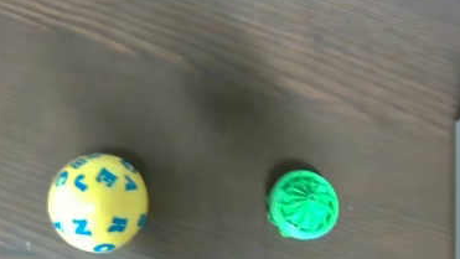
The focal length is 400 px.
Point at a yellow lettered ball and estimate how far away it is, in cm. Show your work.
Location: (97, 192)
Edge pixels: (48, 203), (148, 203)
Apparent size = 148 - 48 = 100 px
Real size ~ 6.3 cm
Depth = focal length * real size / apparent size = 400 * 6.3 / 100 = 25.2 cm
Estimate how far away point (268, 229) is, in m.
0.319
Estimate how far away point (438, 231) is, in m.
0.335
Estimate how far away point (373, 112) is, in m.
0.363
